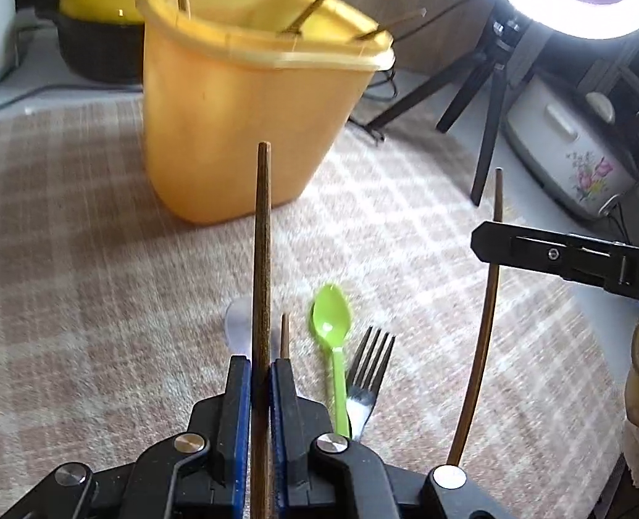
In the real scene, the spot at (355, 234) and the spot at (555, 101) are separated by 45.1 cm, point to point.
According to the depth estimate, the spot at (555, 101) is 47.7 cm from the camera.
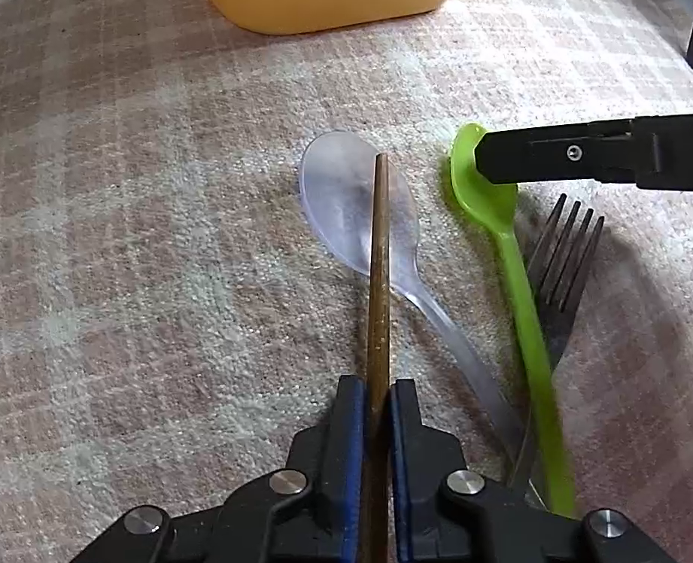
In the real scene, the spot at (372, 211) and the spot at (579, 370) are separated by 9.0 cm, point to point.
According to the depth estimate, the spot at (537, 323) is 14.4 cm from the camera.
